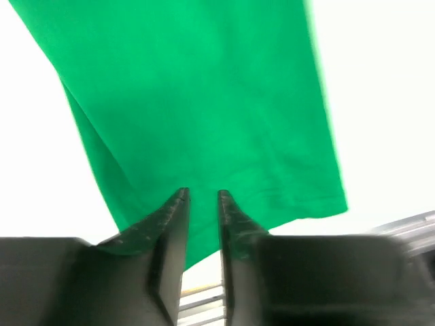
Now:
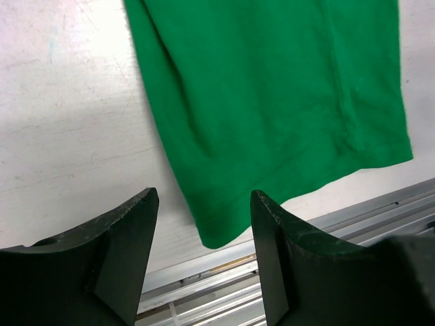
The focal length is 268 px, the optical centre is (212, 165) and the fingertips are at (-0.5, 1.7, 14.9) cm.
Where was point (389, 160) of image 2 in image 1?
[325, 211]
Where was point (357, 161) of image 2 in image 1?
[293, 213]
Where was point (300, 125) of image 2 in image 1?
[232, 186]
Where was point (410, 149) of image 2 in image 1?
[345, 203]
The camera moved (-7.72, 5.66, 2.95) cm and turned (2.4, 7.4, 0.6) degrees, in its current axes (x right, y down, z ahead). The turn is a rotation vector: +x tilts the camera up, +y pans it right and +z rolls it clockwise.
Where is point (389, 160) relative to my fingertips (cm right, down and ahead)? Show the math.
Same point in image 1: (325, 211)
Lens distortion: small
Corrected for the turn = (325, 211) rotated by (-2.4, -7.4, -0.6) degrees = (287, 219)
Parallax in x = 287 - 389 = -102 px
Pixels from centre = 287 - 212 = 75 px
Depth = (focal length * move right - pixels from centre * move ahead) / parallax = (268 * (-7.72) - 75 * 2.95) / (-102) = (-2068.96 - 221.25) / (-102) = -2290.21 / (-102) = 22.5 cm
Right of the camera: about 15.1 cm
Down from the camera: about -0.4 cm
From the fingertips = (right, down, depth) - fingertips = (15.1, -0.4, 22.5) - (-0.5, 1.7, 14.9) = (15.6, -2.1, 7.6) cm
If I closed now, would that point be between the fingertips? no
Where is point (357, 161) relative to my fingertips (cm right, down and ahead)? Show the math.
Same point in image 1: (293, 213)
Lens distortion: small
Corrected for the turn = (293, 213) rotated by (-2.4, -7.4, -0.6) degrees = (257, 222)
Parallax in x = 257 - 357 = -100 px
Pixels from centre = 257 - 212 = 45 px
Depth = (focal length * move right - pixels from centre * move ahead) / parallax = (268 * (-7.72) - 45 * 2.95) / (-100) = (-2068.96 - 132.75) / (-100) = -2201.71 / (-100) = 22.0 cm
Right of the camera = (x - centre x) * depth / focal length = (357 - 212) * 22.0 / 268 = 11.9 cm
Down from the camera = (y - centre y) * depth / focal length = (161 - 165) * 22.0 / 268 = -0.3 cm
From the fingertips = (right, down, depth) - fingertips = (11.9, -0.3, 22.0) - (-0.5, 1.7, 14.9) = (12.4, -2.0, 7.1) cm
If I closed now, would that point be between the fingertips? no
